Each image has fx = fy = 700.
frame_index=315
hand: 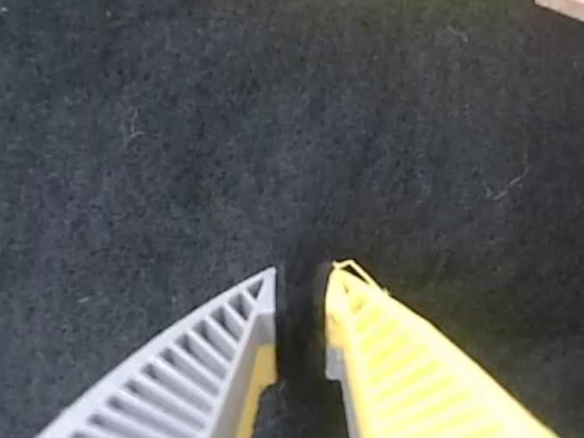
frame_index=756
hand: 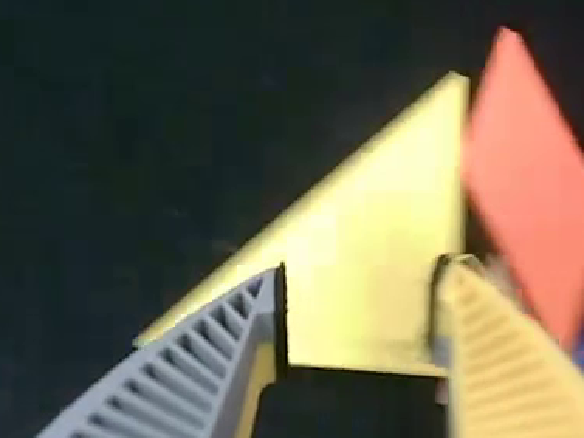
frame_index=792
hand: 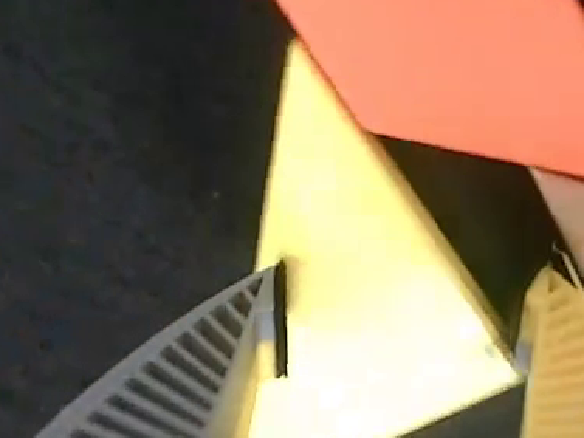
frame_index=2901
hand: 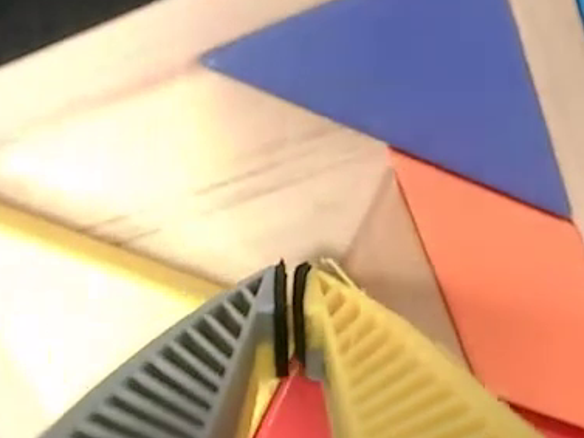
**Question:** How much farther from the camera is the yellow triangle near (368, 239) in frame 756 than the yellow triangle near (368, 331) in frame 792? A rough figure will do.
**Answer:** 0.04 meters.

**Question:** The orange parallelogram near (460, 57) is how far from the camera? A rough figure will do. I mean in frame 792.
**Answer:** Approximately 0.10 meters.

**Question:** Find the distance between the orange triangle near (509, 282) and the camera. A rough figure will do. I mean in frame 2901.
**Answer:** Approximately 0.13 meters.

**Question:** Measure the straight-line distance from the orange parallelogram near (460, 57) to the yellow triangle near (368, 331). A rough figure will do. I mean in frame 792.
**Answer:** Approximately 0.05 meters.

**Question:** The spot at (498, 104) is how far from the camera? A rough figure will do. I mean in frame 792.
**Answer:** Approximately 0.10 meters.

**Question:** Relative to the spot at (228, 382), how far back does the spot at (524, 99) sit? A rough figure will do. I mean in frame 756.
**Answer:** Approximately 0.06 meters.

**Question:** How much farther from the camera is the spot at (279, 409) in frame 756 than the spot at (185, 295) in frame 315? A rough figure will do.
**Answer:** 0.03 meters.

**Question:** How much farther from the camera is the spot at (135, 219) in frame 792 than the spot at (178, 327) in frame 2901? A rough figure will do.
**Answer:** 0.02 meters.

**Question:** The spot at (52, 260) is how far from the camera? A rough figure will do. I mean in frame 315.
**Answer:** Approximately 0.13 meters.

